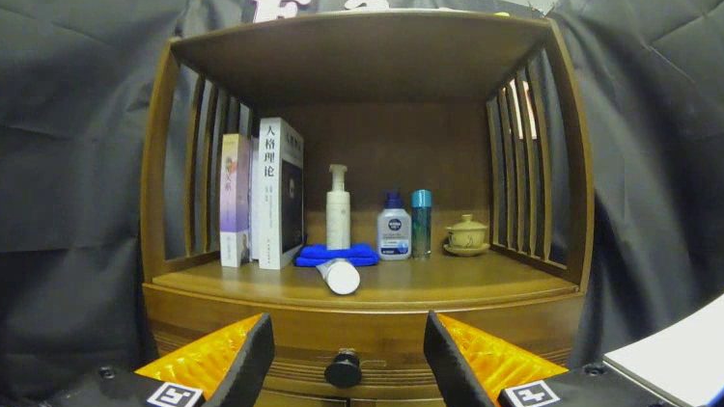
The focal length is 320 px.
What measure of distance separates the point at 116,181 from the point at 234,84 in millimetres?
556

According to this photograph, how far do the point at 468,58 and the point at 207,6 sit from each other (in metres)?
1.335

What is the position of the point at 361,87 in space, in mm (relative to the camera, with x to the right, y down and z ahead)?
(0, -264, 588)

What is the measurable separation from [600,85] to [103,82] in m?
1.940

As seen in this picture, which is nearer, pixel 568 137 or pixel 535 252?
pixel 568 137

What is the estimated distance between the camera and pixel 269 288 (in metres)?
0.359

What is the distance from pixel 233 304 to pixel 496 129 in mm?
616

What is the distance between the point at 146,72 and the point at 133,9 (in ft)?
1.117

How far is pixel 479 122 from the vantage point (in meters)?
0.657

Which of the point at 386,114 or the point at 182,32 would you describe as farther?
the point at 182,32

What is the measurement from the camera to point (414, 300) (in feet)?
1.068

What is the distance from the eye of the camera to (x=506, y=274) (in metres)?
0.411

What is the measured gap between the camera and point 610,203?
0.895 metres

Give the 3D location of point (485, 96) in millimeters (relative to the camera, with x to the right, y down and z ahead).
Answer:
(269, -263, 614)

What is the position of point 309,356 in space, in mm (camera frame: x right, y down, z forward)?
(-56, 191, 304)

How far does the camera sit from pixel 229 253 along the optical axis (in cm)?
45.7

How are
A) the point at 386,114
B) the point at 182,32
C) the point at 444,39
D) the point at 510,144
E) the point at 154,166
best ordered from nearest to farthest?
the point at 154,166 < the point at 444,39 < the point at 510,144 < the point at 386,114 < the point at 182,32

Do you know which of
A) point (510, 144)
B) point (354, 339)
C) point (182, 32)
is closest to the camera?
point (354, 339)

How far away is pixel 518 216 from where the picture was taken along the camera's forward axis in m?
0.496

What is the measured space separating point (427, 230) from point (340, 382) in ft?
1.196

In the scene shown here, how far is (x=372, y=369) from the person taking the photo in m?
0.297

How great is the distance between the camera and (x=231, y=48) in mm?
388

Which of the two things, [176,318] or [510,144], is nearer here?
[176,318]
